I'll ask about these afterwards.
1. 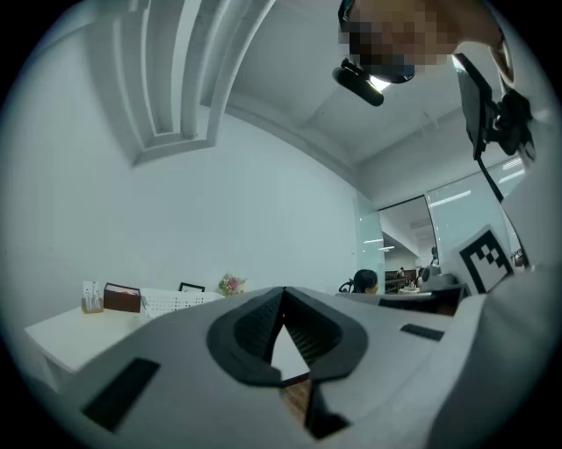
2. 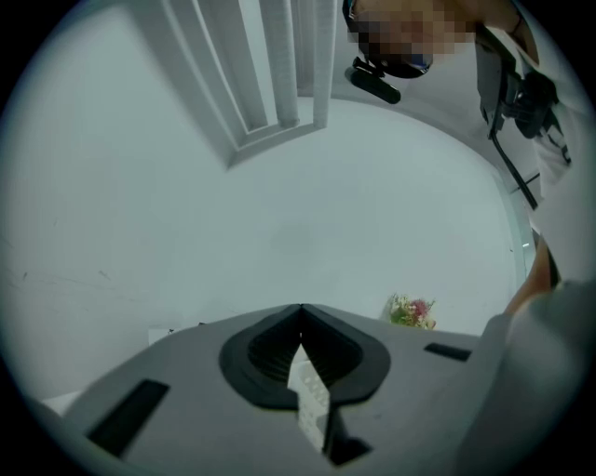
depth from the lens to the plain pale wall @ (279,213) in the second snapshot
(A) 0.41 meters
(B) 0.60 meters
(B)
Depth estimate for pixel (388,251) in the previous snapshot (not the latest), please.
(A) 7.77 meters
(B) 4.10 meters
(B)
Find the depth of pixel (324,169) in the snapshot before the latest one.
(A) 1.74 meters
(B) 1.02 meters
(A)
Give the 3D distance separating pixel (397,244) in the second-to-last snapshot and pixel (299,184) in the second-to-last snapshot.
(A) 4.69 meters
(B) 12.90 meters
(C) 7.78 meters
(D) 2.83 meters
(A)
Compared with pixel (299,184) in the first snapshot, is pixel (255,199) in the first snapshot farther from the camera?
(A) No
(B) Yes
(A)
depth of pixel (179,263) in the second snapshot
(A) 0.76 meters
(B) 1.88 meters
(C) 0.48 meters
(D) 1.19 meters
(C)
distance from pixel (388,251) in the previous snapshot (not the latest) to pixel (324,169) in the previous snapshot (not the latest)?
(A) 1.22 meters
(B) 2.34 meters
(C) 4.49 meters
(C)
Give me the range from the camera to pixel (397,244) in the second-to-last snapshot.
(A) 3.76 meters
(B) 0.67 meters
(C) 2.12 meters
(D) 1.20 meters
(A)
